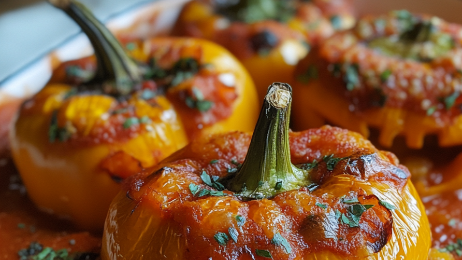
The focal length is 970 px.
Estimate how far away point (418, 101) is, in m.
0.333
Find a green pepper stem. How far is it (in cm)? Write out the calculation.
Pixel: (269, 151)
Edges: (262, 196), (282, 83)
Size in pixels = √((282 − 262)² + (196 − 83)²) = 115 px
Physical size ≈ 3.2 cm
Depth = focal length × physical size ÷ size in pixels = 970 × 3.2 ÷ 115 = 27.0 cm
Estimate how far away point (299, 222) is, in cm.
26.3
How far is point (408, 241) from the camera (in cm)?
26.9
